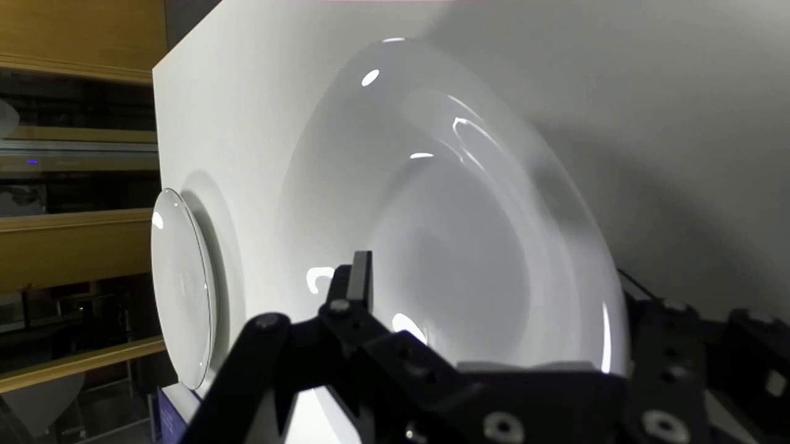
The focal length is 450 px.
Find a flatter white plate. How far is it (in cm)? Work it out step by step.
Pixel: (179, 258)
Endpoints: (172, 189), (196, 388)
Span in pixels = √((196 − 172)² + (388 − 189)²) = 200 px
True span ≈ 23.0 cm
Depth = focal length × true span / span in pixels = 450 × 23.0 / 200 = 51.8 cm
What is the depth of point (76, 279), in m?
2.551
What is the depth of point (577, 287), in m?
0.169
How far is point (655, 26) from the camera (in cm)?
15.2
